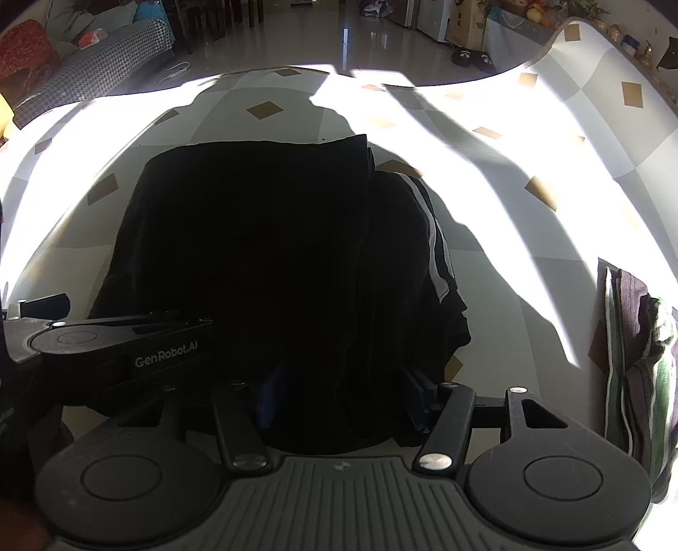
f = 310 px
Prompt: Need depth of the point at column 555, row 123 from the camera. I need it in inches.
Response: 17 in

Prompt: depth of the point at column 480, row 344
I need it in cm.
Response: 21 cm

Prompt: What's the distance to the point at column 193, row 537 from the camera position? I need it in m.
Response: 0.03 m

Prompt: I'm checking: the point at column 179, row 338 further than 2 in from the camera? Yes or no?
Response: Yes

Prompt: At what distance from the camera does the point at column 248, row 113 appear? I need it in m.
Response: 0.41 m

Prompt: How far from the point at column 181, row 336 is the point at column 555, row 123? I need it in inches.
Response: 26 in

